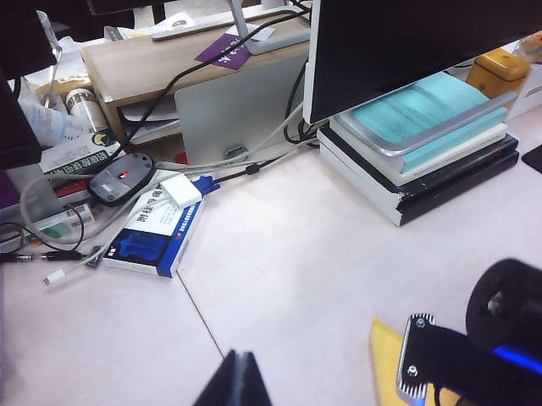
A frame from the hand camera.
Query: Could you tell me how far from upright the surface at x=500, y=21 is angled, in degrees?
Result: about 3 degrees
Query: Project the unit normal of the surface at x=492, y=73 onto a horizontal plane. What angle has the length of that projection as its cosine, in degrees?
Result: about 1 degree
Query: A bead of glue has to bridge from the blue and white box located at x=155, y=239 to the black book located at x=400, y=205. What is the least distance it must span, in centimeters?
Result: about 23.5 cm
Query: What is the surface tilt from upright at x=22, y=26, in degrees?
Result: about 3 degrees
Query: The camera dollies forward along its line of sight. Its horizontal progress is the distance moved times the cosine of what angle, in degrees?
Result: about 47 degrees
